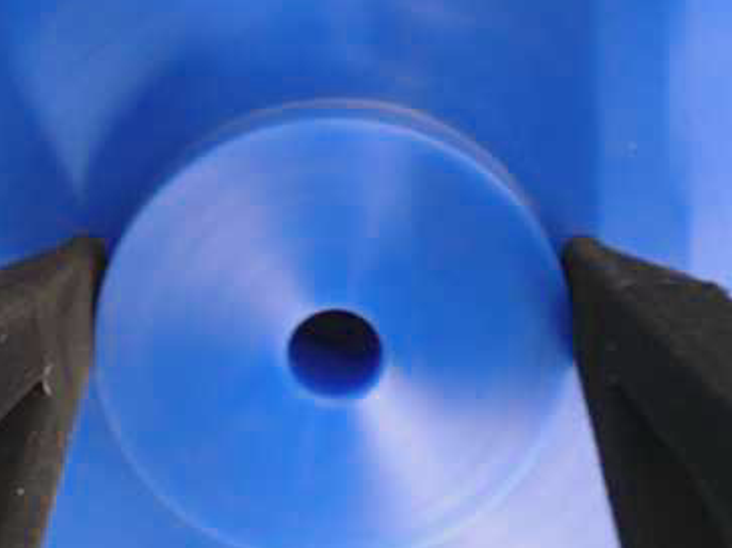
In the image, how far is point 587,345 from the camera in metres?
0.149

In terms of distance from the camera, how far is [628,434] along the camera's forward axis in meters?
0.140

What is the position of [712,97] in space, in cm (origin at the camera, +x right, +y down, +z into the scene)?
(4.3, -2.2, 15.9)

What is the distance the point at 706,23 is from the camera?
0.155m

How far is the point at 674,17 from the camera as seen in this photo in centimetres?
15.5

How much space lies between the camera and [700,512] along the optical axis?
0.131m

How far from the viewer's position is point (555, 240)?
0.548 ft

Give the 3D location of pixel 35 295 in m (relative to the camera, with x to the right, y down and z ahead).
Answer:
(-0.037, 0.002, 0.144)

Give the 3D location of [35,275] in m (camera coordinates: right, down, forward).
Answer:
(-0.039, 0.000, 0.151)

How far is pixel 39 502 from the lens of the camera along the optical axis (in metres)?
0.146

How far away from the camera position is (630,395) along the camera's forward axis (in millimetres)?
134

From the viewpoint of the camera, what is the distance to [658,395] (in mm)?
123
